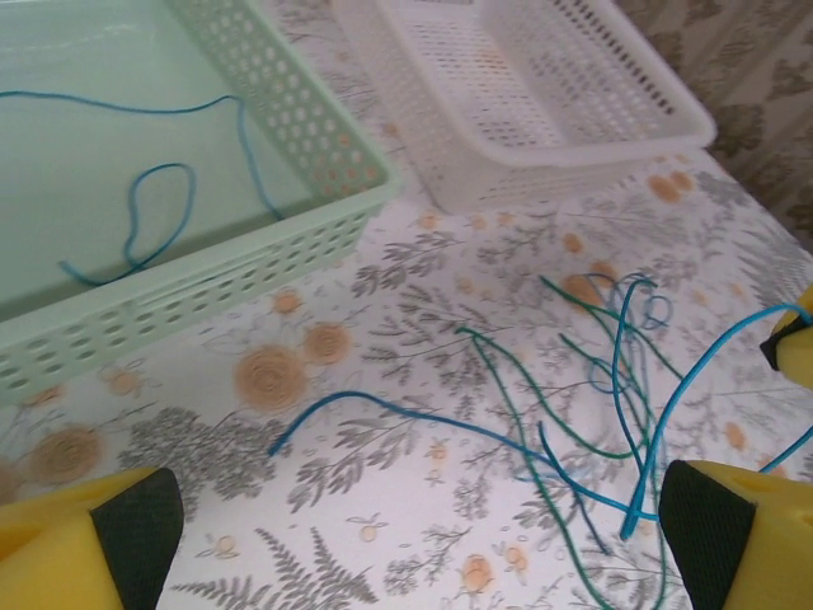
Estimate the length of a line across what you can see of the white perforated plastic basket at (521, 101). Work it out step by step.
Physical size ≈ 27.0 cm
Opposite edges: (386, 106), (700, 106)
Size in pixels = 700 - 386 = 314 px
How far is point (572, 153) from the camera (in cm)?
32.6
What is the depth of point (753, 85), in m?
0.593
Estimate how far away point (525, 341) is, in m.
0.371
